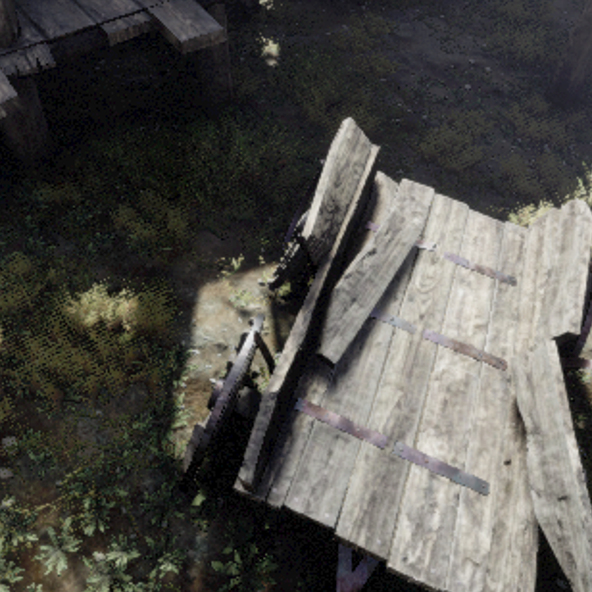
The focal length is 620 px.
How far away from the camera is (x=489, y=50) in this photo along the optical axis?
951 centimetres

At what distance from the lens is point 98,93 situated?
7275 millimetres

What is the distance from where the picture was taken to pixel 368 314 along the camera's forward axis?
447 cm

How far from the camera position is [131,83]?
7.66 meters

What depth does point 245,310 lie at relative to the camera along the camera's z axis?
17.3 ft

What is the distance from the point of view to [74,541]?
13.3 ft

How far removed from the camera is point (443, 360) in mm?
4485

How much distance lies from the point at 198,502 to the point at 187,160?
3718mm

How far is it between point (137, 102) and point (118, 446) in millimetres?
4830

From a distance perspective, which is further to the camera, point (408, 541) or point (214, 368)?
point (214, 368)

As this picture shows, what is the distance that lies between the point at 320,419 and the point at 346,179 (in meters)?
1.89

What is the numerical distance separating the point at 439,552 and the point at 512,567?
0.38 m

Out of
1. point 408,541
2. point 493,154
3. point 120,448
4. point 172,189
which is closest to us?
point 408,541

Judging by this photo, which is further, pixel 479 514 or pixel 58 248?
pixel 58 248

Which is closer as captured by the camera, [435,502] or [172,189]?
[435,502]

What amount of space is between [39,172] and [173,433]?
3.41 m

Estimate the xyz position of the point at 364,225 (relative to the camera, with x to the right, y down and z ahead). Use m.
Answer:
(0.55, -0.61, 5.09)

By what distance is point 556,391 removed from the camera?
382 cm

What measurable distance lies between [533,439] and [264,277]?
2615 millimetres

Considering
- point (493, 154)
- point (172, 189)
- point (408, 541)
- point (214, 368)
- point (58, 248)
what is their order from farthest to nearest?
point (493, 154)
point (172, 189)
point (58, 248)
point (214, 368)
point (408, 541)

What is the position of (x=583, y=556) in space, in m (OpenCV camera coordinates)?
(1.35, 1.19, 3.24)

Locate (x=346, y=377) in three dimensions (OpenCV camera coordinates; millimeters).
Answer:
(325, 508, 4267)

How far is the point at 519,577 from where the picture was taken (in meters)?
3.46
